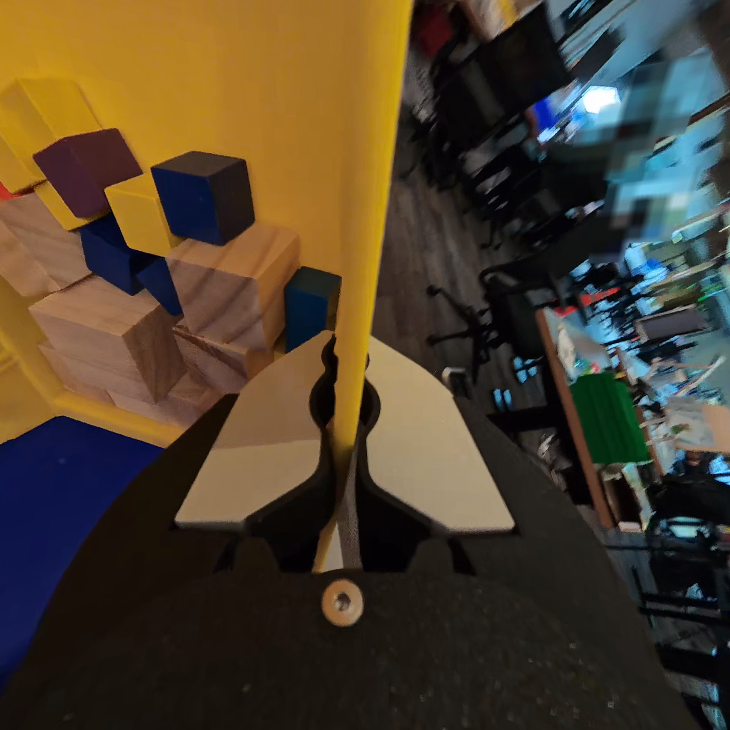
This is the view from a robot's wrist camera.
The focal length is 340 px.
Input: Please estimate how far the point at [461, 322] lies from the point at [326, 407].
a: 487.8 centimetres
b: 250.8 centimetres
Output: b
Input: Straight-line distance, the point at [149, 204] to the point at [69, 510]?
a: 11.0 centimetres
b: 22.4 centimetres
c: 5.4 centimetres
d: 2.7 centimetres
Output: b
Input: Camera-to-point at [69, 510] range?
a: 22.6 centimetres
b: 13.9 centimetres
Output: a
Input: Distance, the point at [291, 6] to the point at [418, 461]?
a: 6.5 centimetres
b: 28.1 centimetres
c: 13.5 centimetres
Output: c
